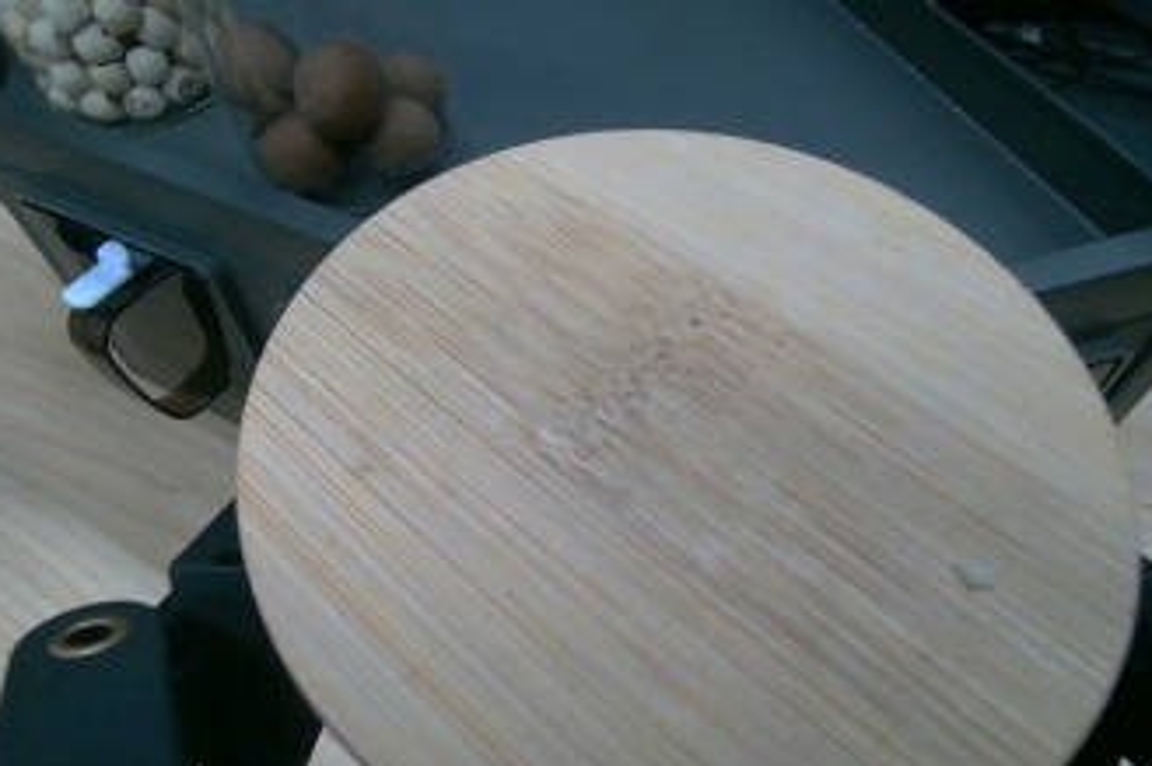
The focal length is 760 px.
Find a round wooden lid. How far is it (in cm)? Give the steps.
Pixel: (691, 519)
Opposite edges: (239, 486), (1129, 486)
Size in pixels = 1129 - 239 = 890 px
Real size ≈ 8.0 cm
Distance from the camera = focal length * real size / size in pixels = 760 * 8.0 / 890 = 6.8 cm
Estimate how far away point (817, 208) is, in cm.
8.3
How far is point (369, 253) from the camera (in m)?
0.082
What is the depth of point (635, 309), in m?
0.077
